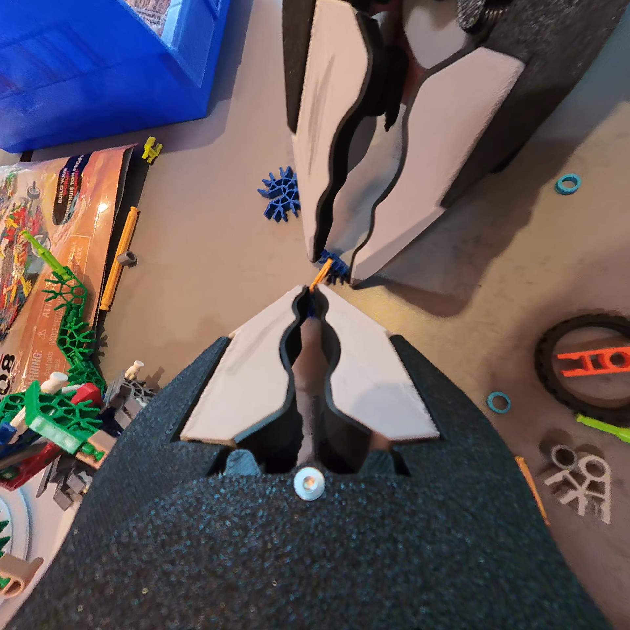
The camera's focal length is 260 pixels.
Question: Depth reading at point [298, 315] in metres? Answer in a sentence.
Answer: Along the camera's viewing axis, point [298, 315] is 0.109 m out.

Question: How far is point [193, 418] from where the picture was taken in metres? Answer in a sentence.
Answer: The camera sees point [193, 418] at a depth of 0.068 m.

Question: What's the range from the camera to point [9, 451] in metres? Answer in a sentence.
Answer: The camera sees point [9, 451] at a depth of 0.113 m.

